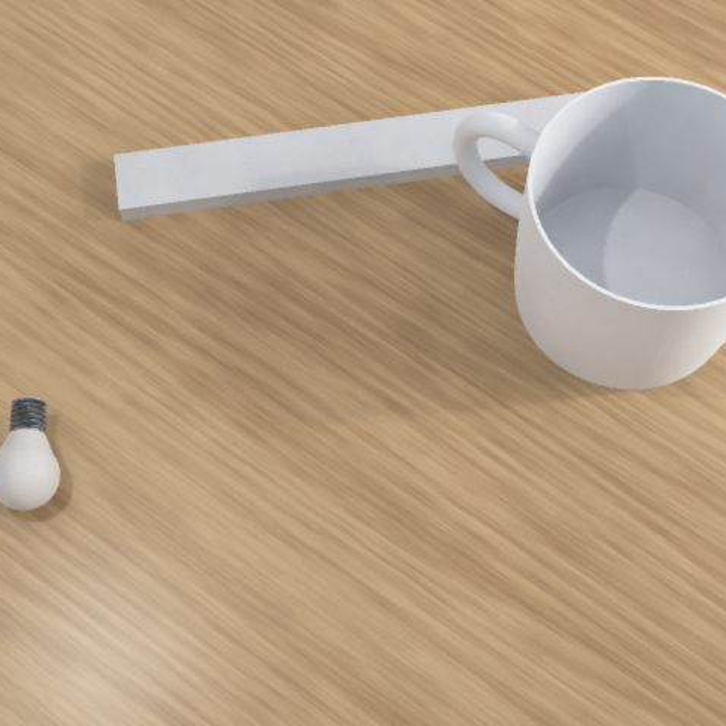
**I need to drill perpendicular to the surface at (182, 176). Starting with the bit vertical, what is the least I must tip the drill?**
0°.

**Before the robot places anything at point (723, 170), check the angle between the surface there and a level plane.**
88°.

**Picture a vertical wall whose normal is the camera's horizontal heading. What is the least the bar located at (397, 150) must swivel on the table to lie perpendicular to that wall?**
82°.

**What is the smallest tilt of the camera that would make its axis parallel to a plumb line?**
23°.

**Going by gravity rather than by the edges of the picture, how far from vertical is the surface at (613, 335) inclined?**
1°.

